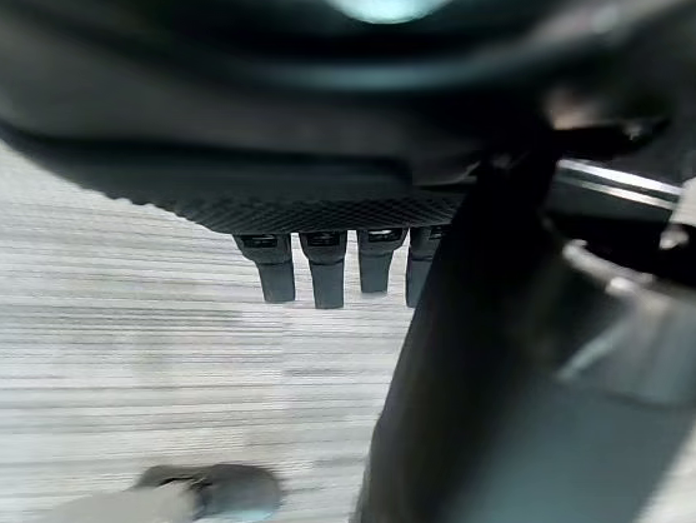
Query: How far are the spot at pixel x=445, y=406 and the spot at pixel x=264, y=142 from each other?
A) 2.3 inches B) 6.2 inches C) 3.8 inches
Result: A
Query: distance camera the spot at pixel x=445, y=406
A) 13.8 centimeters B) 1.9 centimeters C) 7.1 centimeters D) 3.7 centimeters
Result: C
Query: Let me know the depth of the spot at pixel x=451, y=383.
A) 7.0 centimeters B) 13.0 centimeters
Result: A
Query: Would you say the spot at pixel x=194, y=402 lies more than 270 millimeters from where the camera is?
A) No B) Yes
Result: B
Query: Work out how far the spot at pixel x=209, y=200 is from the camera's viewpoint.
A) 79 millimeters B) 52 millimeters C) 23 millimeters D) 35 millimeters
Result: A
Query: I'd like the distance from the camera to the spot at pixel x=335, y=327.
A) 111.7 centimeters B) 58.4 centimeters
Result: B
